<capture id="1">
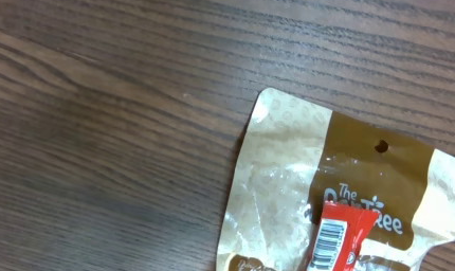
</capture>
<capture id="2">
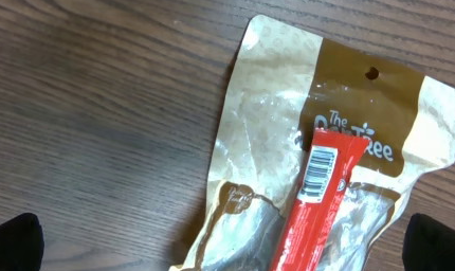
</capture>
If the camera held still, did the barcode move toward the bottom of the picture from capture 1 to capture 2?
no
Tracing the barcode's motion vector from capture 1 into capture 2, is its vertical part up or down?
up
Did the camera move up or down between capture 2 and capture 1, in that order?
up
